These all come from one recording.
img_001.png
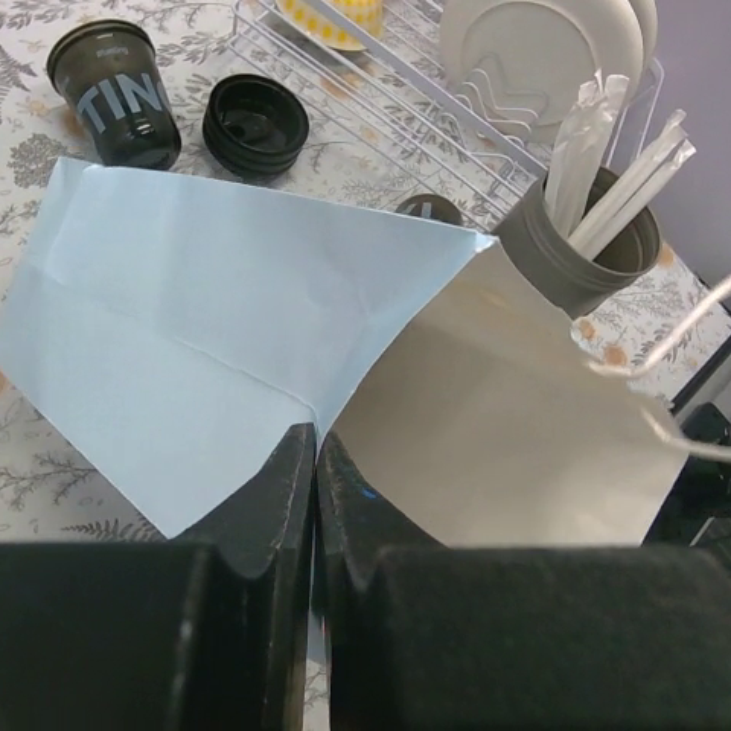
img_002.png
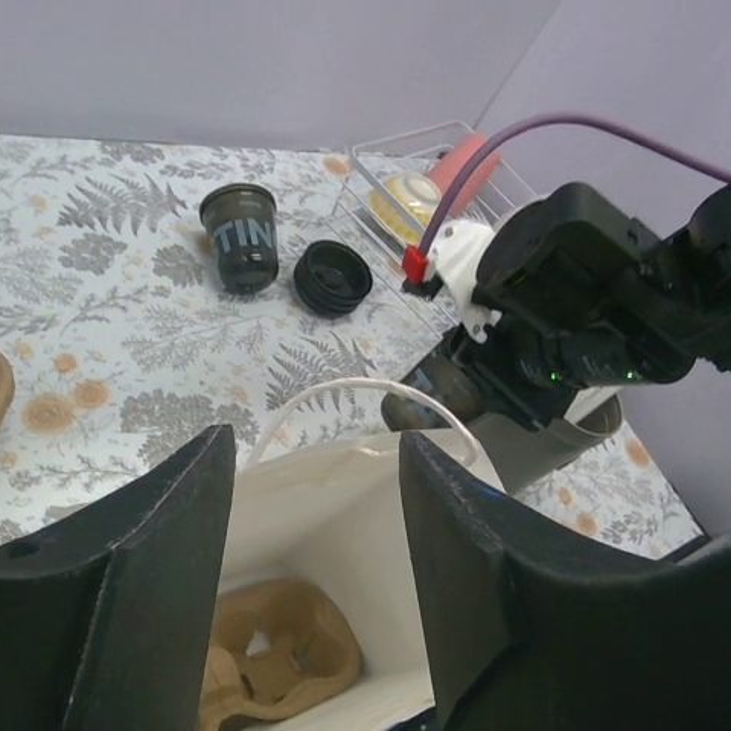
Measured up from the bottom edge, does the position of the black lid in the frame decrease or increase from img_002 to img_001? increase
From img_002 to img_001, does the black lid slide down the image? no
